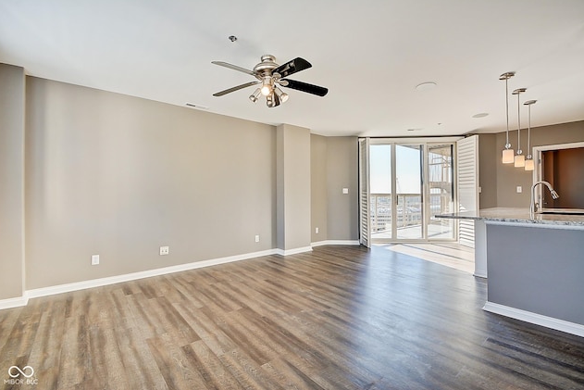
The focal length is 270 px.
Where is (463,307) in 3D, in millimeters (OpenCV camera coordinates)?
(1820, 1190, 2837)

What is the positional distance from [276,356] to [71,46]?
3.25 meters

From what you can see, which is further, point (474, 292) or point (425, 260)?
point (425, 260)

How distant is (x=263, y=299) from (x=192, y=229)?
1.89 metres

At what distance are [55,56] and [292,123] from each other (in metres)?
3.45

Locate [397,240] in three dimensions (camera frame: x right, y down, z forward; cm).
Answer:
(250, 107, 632)

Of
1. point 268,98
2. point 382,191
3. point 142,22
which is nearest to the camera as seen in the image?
point 142,22

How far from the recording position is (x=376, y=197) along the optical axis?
6.36 metres

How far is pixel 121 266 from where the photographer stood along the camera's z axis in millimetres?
3670

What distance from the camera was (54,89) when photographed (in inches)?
127

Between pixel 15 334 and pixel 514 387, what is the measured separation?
380 centimetres

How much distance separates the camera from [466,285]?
3471 millimetres

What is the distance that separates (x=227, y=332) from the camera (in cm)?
234

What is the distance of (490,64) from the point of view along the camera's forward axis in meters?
2.74

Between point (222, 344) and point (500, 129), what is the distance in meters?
6.47

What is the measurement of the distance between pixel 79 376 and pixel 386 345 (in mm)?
2193

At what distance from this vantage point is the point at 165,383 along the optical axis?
5.59 feet

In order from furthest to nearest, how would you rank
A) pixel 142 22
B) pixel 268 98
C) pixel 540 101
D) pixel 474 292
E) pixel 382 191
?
1. pixel 382 191
2. pixel 540 101
3. pixel 474 292
4. pixel 268 98
5. pixel 142 22

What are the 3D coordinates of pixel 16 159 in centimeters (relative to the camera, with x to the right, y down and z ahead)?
(-298, -38, 287)

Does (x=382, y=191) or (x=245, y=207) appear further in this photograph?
(x=382, y=191)

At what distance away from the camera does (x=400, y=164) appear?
630 centimetres

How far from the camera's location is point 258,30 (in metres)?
2.17

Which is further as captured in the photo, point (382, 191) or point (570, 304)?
point (382, 191)
